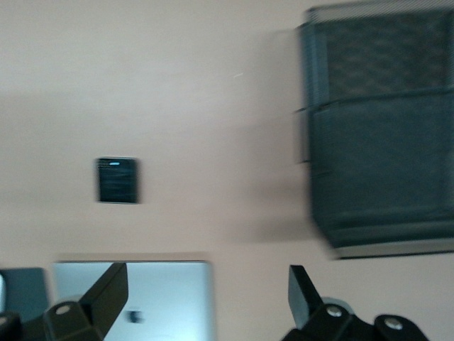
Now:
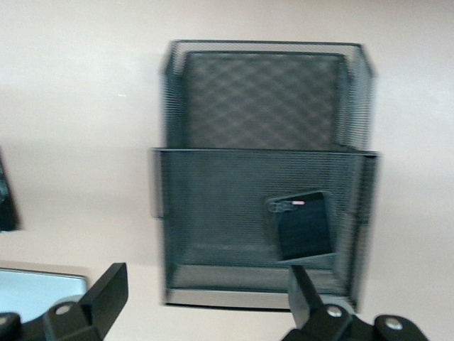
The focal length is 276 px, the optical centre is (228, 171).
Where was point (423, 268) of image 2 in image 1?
out of view
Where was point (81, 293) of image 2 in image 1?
[205, 279]
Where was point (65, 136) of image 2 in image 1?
[185, 122]
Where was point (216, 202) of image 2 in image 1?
[340, 168]
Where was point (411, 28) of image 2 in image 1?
out of view
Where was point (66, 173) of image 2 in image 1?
[186, 159]
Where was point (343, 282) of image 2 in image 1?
out of view
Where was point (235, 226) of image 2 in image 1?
[361, 191]
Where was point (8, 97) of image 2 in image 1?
[129, 91]
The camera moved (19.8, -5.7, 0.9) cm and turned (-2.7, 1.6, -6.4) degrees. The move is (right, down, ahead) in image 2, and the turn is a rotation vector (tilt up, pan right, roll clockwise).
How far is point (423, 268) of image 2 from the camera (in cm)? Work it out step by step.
Match in image 1: out of view, so can't triangulate
Depth ≈ 47.8 cm
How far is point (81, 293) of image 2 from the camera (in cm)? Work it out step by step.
Match in image 1: (205, 279)
Lens distortion: small
With the camera's turn undone = (205, 279) rotated by (2.7, -1.6, 6.4) degrees = (187, 261)
Disparity in x = 187 - 81 = 106 px
Pixels from centre = 187 - 228 = -41 px
Depth = (focal length × move right - pixels from centre × move ahead) / disparity = (276 × 19.8 - (-41) × 0.9) / 106 = (5464.8 - (-36.9)) / 106 = 5501.7 / 106 = 51.9 cm
